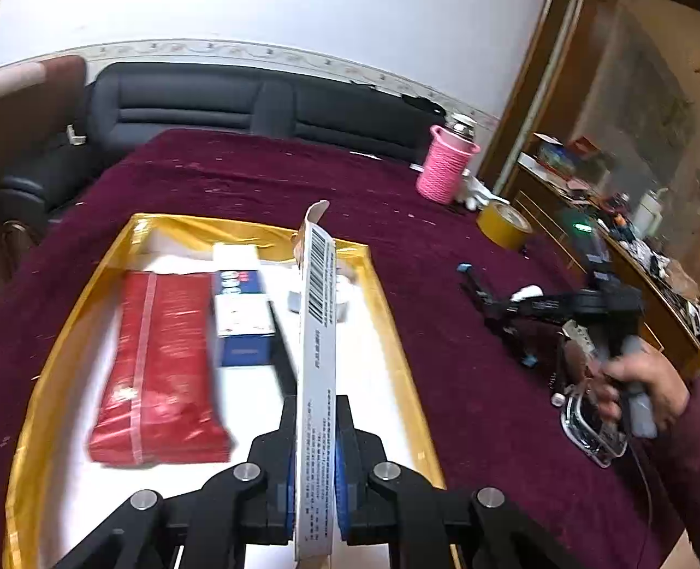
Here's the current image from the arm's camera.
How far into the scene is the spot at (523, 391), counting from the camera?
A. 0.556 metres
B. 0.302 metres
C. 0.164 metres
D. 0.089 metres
B
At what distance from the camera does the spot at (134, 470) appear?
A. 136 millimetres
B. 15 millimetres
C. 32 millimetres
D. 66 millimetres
A
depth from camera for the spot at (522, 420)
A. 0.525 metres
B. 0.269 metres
B
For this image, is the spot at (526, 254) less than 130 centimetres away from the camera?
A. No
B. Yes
B
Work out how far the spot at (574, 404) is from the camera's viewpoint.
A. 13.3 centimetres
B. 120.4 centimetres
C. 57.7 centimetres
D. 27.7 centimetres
D
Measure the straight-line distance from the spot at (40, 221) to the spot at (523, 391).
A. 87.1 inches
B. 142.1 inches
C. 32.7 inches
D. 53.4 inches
D
